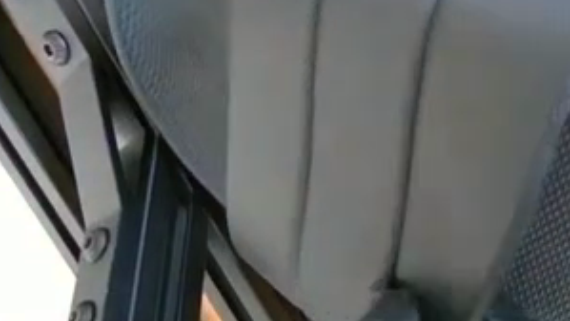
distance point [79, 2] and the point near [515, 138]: About 12.7 cm
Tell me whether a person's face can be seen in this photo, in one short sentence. No, there is no face in view.
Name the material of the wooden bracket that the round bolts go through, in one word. Metal
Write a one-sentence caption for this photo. A close-up of a grey padded surface with long seams beside a bolted frame.
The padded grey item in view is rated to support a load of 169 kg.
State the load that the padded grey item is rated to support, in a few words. 169 kg
